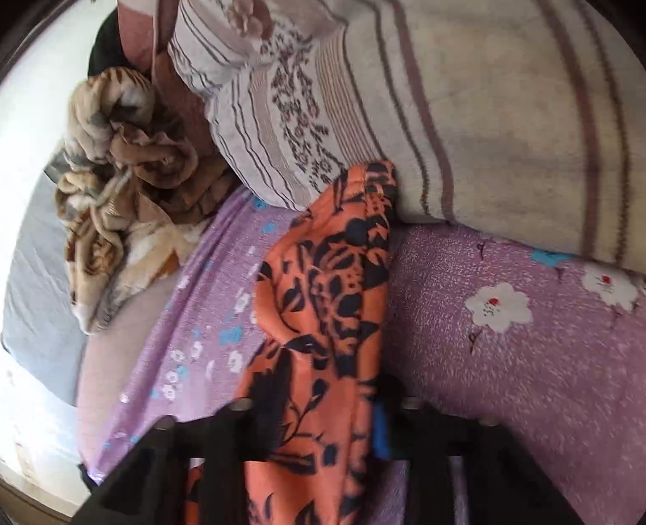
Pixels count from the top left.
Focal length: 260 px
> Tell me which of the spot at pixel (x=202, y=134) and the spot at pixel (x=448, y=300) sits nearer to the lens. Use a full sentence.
Looking at the spot at pixel (x=202, y=134) and the spot at pixel (x=448, y=300), the camera sits closer to the spot at pixel (x=448, y=300).
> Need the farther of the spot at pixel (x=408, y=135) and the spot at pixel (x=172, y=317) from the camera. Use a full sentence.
Seen from the camera, of the spot at pixel (x=408, y=135) and the spot at pixel (x=172, y=317) the further one is the spot at pixel (x=172, y=317).
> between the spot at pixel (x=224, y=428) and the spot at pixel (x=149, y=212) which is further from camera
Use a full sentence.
Depth comparison of the spot at pixel (x=224, y=428) and the spot at pixel (x=149, y=212): the farther is the spot at pixel (x=149, y=212).
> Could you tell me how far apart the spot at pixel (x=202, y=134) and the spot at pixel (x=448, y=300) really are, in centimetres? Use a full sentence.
distance from the spot at pixel (x=202, y=134) to the spot at pixel (x=448, y=300) is roughly 34.4cm
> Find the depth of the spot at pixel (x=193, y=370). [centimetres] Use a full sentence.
From the viewpoint of this photo, the spot at pixel (x=193, y=370) is 28.1cm away.
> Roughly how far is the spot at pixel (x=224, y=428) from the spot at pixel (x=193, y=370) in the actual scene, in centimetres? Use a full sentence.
Taking depth into account, the spot at pixel (x=224, y=428) and the spot at pixel (x=193, y=370) are 26.7cm apart.
